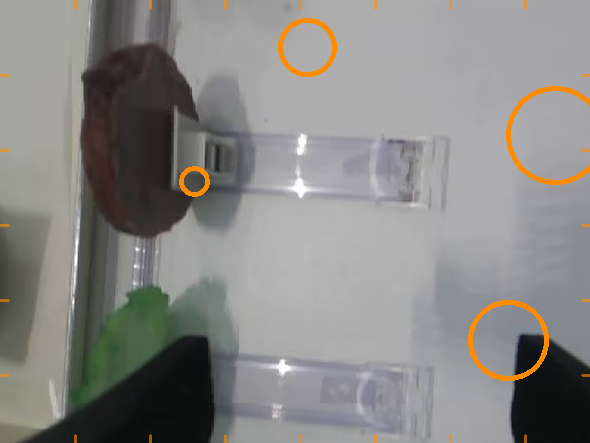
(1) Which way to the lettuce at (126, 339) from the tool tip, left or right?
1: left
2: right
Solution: 1
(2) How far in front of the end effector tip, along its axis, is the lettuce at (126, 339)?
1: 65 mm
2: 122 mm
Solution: 2
